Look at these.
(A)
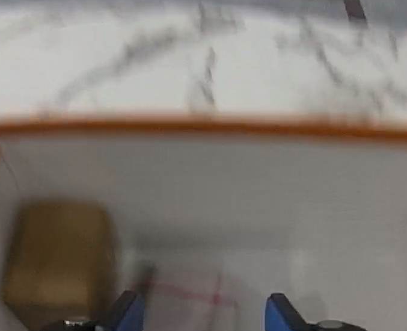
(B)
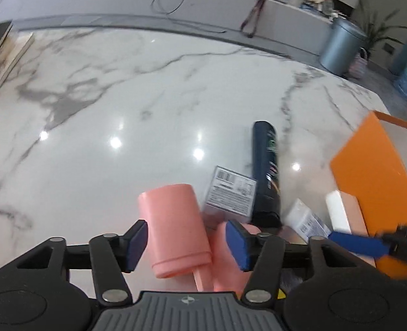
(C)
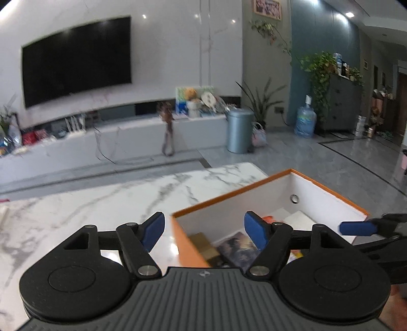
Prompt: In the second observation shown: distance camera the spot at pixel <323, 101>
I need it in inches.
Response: Close to 18.2 inches.

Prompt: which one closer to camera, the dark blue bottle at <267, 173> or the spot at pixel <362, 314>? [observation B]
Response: The spot at pixel <362, 314> is nearer the lens.

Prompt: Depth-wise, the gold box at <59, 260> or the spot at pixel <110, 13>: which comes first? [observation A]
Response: Looks like the gold box at <59, 260>.

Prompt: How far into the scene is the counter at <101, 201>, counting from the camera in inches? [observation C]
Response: Maybe 19.3 inches.

